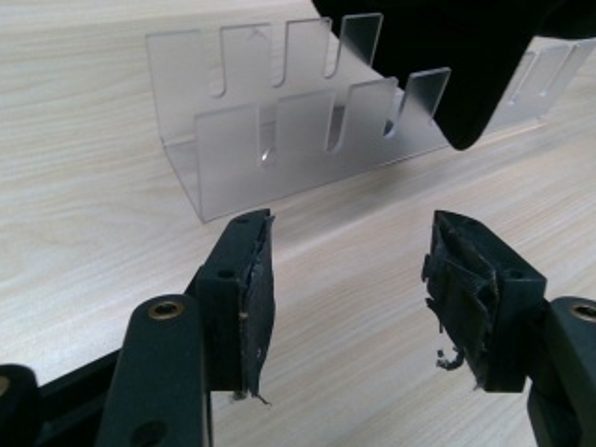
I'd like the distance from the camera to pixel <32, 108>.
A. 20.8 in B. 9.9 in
B
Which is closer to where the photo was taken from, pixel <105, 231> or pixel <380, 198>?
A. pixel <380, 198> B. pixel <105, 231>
B
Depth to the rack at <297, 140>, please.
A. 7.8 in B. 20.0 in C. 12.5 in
A
